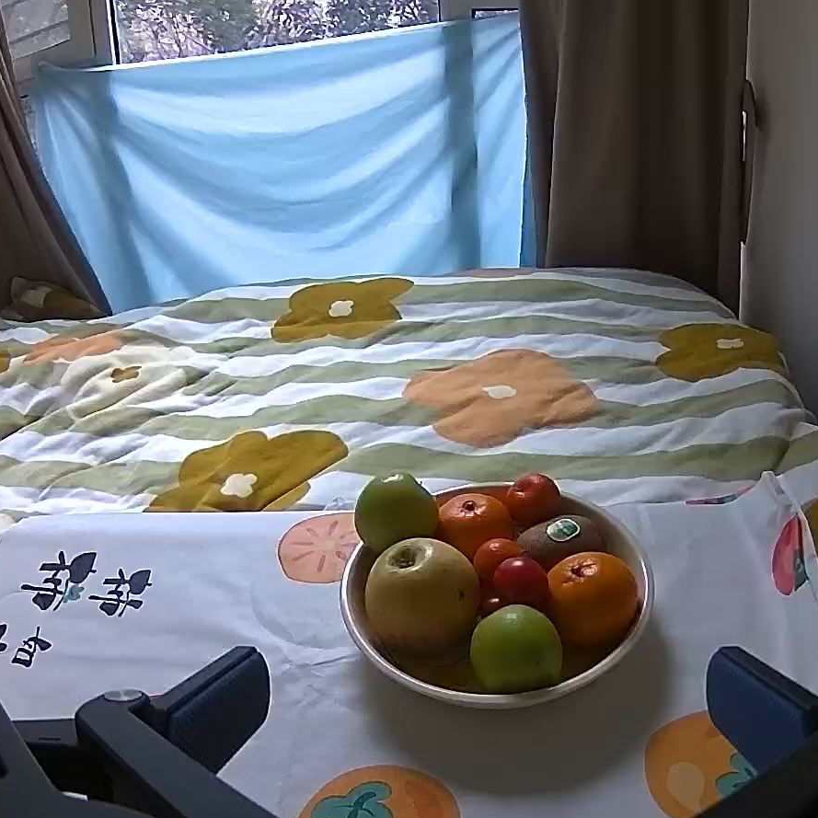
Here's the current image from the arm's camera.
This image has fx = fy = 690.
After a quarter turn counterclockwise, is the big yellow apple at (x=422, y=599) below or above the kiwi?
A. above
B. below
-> B.
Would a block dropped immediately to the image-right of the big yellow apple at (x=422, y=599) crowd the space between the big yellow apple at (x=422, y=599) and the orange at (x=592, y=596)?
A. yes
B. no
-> A.
